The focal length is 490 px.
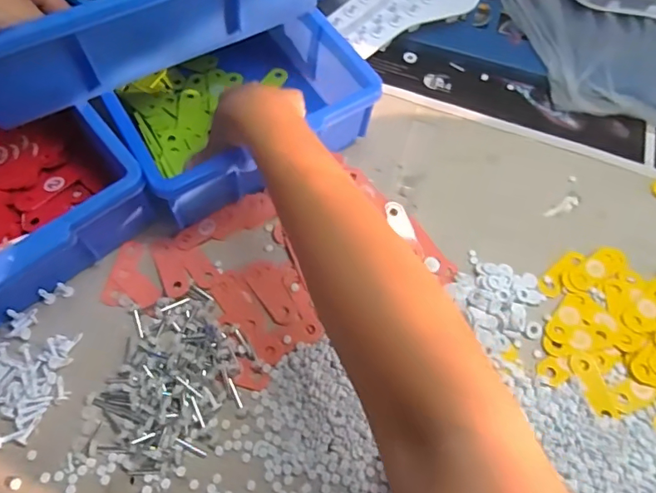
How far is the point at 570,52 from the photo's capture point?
59.7 centimetres

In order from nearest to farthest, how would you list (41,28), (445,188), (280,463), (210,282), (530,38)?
(41,28)
(280,463)
(210,282)
(445,188)
(530,38)

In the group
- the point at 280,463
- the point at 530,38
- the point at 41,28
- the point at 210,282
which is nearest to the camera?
the point at 41,28

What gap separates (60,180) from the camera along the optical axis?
0.475 meters

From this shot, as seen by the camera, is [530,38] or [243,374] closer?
[243,374]

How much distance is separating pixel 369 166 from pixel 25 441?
16.16 inches

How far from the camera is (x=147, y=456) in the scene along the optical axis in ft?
1.320

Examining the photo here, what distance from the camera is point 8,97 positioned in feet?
1.264

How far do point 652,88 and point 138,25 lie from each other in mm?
570

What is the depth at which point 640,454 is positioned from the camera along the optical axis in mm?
439

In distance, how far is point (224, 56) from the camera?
0.582 meters

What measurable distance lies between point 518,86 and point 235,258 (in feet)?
1.352

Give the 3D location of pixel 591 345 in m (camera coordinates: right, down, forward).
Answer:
(0.240, 0.088, 0.473)

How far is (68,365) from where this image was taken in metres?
0.427

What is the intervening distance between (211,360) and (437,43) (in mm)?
478

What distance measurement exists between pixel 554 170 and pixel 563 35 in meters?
0.194

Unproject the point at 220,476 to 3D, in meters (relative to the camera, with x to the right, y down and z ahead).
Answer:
(-0.087, 0.182, 0.406)

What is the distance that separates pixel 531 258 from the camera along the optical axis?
52.1 cm

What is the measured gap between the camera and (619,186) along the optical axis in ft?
1.845

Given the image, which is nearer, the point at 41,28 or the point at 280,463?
the point at 41,28

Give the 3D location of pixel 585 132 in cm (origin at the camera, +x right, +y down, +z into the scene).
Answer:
(30.5, -13.8, 58.5)

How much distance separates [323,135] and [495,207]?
0.224 meters

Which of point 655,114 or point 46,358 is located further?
point 655,114
